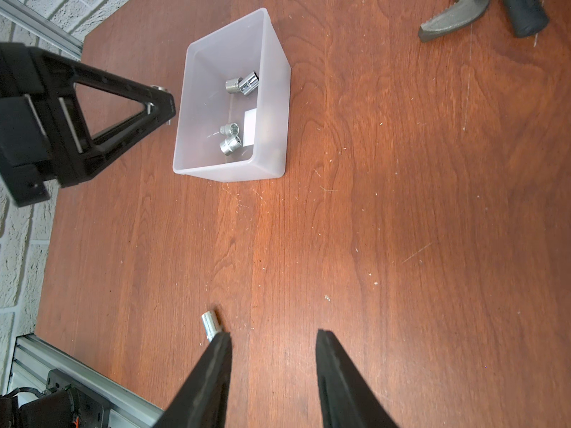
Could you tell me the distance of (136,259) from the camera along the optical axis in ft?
1.265

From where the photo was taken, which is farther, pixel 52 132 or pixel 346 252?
pixel 346 252

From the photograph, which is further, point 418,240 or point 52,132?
point 418,240

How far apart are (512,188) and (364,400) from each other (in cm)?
20.0

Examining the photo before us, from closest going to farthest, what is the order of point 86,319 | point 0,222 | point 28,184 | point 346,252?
point 28,184 → point 346,252 → point 86,319 → point 0,222

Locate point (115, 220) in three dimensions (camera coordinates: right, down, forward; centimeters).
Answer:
(-31.8, 1.2, 43.4)

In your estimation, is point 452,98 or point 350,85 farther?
point 350,85

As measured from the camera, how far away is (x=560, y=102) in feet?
0.587

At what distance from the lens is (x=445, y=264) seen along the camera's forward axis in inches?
7.71

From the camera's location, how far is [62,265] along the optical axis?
50.8 centimetres

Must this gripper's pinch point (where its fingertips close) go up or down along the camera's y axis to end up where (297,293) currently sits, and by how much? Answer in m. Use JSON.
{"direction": "down", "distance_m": 0.026}

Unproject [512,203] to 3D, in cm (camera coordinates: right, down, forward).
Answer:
(16.5, -0.7, 18.3)

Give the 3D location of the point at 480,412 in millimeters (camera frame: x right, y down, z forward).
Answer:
(138, 132, 179)

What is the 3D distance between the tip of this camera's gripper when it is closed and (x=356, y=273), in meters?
0.145

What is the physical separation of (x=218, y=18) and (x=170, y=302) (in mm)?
410

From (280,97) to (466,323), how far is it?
249mm

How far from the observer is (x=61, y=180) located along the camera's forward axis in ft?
0.414

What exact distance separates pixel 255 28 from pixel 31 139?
8.74 inches

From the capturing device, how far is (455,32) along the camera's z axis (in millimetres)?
213

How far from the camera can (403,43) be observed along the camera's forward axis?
9.12 inches

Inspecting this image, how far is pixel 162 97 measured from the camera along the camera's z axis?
0.169 m

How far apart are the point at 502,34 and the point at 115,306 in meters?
0.574

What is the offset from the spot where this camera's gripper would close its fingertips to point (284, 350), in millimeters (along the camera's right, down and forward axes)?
(1, 79, 149)

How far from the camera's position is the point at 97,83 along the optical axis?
0.132 meters

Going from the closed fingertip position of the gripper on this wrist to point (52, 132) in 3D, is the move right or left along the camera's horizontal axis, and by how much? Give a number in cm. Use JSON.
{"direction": "left", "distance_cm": 11.6}

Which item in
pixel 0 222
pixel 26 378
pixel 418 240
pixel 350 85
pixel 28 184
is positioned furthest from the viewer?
pixel 0 222

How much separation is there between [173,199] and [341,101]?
27.1 centimetres
